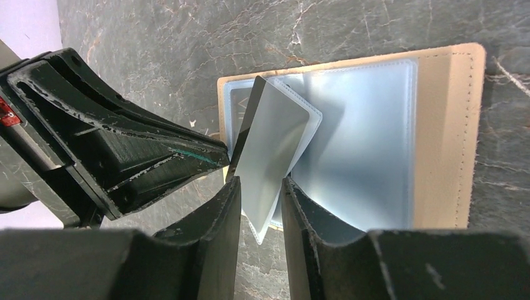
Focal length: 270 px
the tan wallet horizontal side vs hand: right
